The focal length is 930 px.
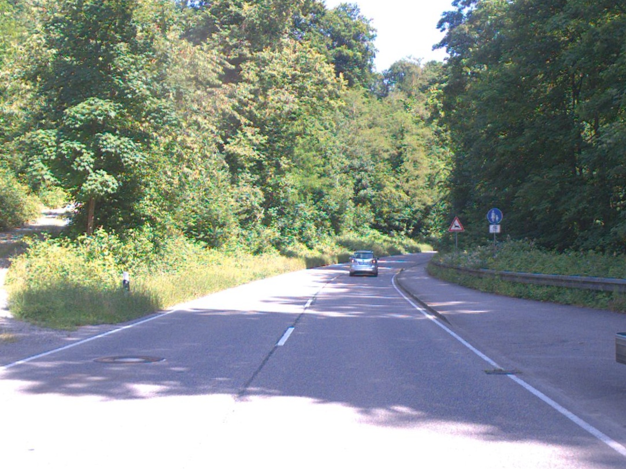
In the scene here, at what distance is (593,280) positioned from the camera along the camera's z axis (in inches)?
978

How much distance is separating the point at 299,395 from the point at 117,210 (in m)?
20.3

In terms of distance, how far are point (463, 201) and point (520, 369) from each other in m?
66.1

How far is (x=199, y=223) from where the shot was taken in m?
55.0

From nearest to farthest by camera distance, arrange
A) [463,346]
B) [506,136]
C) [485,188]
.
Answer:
[463,346]
[506,136]
[485,188]

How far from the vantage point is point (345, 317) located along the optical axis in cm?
2382

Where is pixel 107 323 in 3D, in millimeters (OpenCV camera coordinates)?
(-4576, 1903, 21014)

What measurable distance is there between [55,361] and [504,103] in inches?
1309

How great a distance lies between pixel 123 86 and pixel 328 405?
2013cm

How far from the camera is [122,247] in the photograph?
29.7m

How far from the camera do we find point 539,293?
27.9 meters

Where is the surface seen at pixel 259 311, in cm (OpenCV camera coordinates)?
(-146, 200, 2542)

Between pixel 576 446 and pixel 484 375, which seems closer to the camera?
pixel 576 446

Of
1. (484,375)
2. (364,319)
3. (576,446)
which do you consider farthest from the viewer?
(364,319)

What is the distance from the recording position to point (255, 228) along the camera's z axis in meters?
69.6

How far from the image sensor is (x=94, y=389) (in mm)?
10886

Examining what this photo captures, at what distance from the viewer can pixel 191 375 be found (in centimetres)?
1224

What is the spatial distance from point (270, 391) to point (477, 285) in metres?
25.8

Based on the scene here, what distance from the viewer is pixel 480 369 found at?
43.8 ft

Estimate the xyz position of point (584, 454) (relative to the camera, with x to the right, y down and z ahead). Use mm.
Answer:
(2190, 1697, 7416)

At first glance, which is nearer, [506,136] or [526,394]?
[526,394]

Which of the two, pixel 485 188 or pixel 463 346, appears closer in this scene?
pixel 463 346

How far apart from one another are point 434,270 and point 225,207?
42.3 feet
